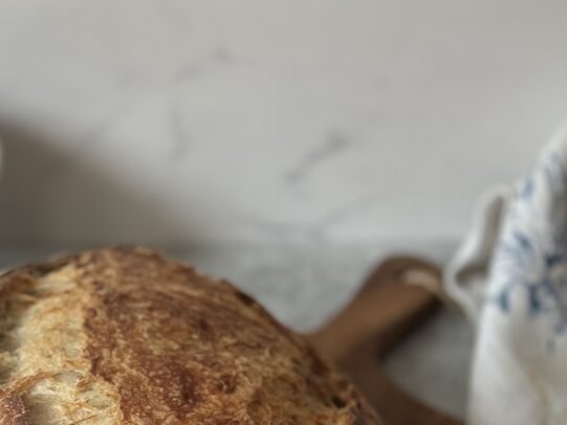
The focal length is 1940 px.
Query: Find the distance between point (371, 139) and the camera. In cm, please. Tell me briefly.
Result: The scene depth at point (371, 139) is 99.3cm.
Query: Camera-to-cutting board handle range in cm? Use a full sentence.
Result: Along the camera's viewing axis, the cutting board handle is 95.6cm out.
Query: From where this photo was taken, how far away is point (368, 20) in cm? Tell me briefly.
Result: In this image, the depth of point (368, 20) is roughly 94.8cm.
